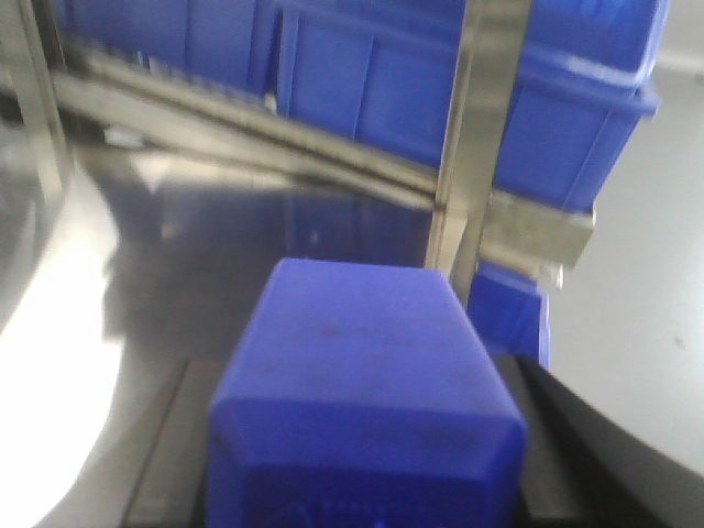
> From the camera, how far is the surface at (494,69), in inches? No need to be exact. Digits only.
22
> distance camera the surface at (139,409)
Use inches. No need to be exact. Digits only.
15
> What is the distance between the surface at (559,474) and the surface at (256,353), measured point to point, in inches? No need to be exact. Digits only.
2
